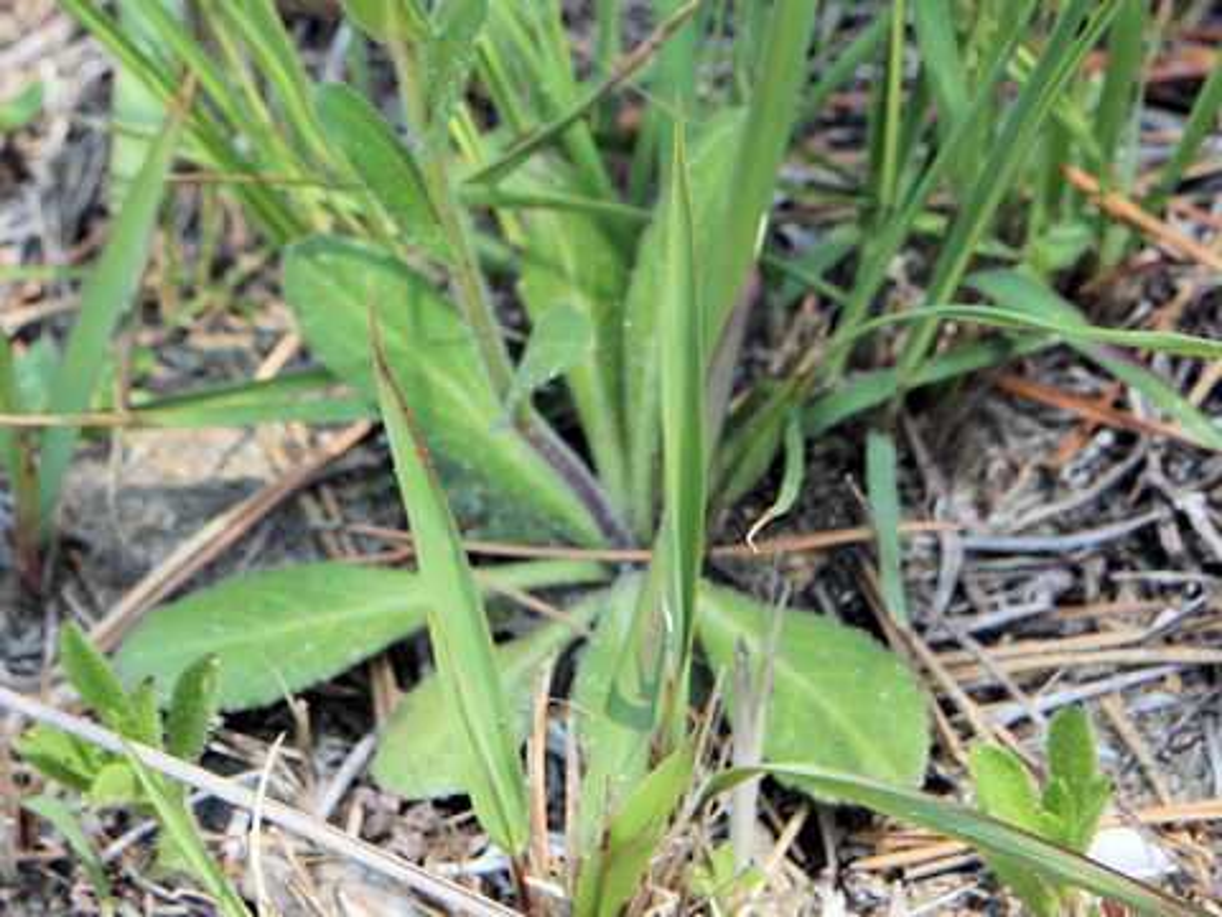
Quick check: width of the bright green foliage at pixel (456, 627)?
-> 0.7 centimetres
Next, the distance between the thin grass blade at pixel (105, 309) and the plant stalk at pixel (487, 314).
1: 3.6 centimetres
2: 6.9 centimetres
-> 2
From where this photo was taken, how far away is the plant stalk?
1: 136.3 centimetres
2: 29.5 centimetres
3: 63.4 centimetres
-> 2
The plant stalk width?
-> 0.4 centimetres
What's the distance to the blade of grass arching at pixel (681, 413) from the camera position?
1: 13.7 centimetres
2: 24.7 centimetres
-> 2
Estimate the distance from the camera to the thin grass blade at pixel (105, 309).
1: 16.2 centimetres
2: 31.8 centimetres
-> 2
